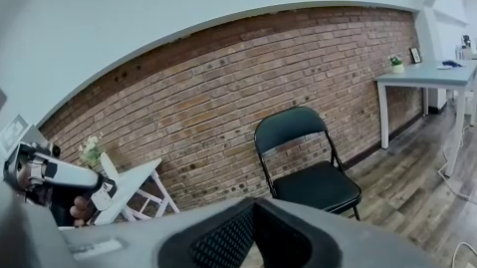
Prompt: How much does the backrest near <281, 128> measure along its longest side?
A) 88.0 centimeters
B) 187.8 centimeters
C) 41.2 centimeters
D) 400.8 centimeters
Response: C)

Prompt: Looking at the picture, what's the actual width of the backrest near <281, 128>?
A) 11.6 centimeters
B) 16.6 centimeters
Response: B)

